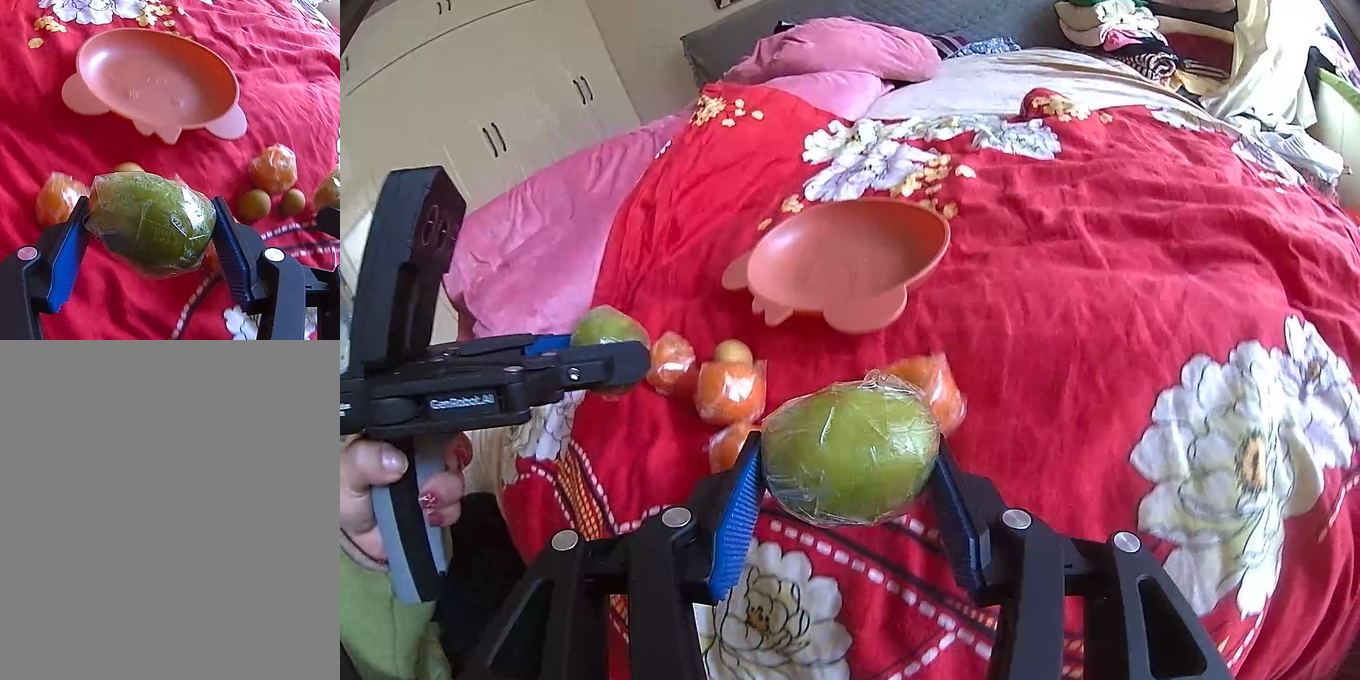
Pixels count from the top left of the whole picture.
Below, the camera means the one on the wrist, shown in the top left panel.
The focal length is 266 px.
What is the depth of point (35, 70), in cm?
23.3
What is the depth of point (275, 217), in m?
0.205
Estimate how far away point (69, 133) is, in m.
0.207
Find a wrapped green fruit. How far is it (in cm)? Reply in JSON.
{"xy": [149, 219], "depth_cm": 9.0}
